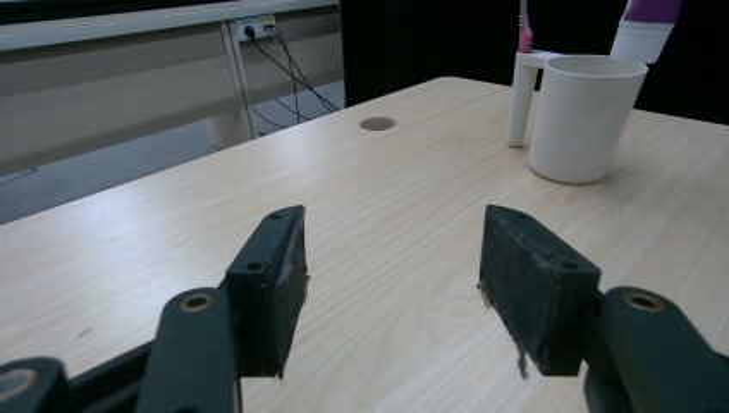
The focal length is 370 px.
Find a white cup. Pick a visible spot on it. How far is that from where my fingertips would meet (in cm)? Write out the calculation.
Where the fingertips would meet: at (396, 231), depth ≈ 11.4 cm
White cup: at (590, 83), depth ≈ 28.2 cm
Forward = object depth − fingertip depth = 28.2 − 11.4 = 16.8 cm
Right of the fingertips ≈ 16.3 cm
Down from the fingertips ≈ -10.2 cm
Distance = √(forward² + right² + down²) = √(16.8² + 16.3² + (-10.2)²) = 25.5 cm
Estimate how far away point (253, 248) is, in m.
0.080
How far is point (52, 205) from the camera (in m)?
1.633
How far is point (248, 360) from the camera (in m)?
0.074
